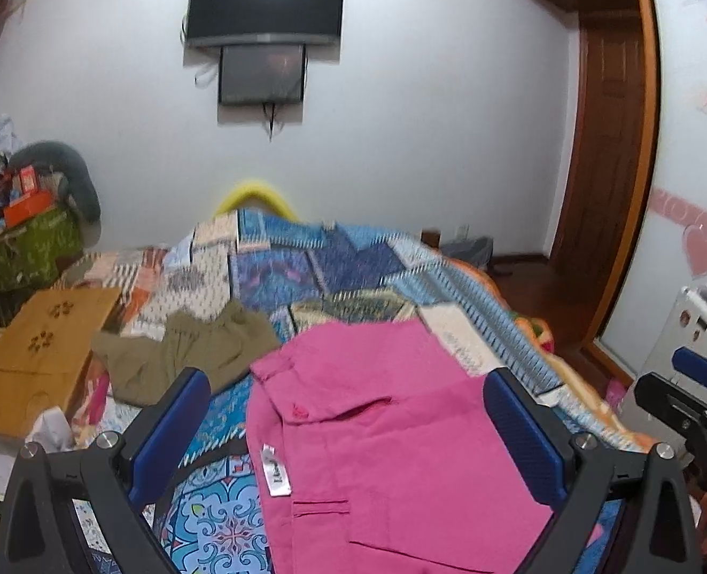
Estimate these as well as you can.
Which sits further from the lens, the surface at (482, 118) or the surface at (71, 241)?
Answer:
the surface at (482, 118)
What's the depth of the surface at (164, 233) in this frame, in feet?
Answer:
4.9 ft
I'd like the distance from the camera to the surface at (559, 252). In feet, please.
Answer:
7.0 ft
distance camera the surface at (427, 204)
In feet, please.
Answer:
6.1 ft
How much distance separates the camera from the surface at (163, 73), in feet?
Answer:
3.7 ft
